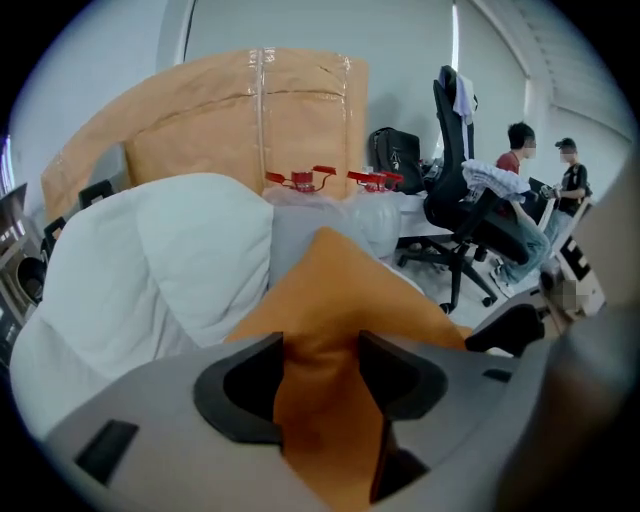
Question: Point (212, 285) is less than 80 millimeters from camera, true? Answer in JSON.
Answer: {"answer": false}

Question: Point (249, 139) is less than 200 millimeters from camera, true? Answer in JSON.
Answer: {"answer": false}

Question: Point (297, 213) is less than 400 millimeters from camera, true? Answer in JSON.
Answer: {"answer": true}

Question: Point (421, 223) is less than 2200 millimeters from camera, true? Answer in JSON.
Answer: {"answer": true}

